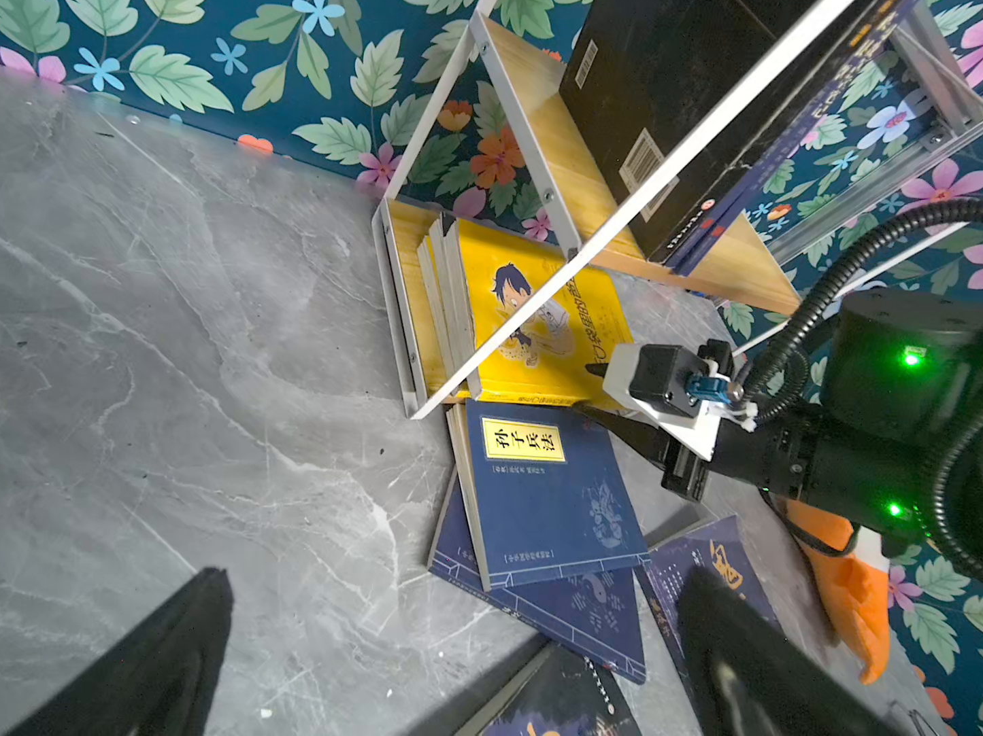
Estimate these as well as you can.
**If horizontal pixel positions are counted from the image's right edge, is the dark book seen at 562,694's value larger or smaller than the gripper's?**
Smaller

**After a quarter turn clockwise of the image, which of the dark book seen at 562,694 or the navy book seen at 549,510 lies closer to the left edge?**
The dark book

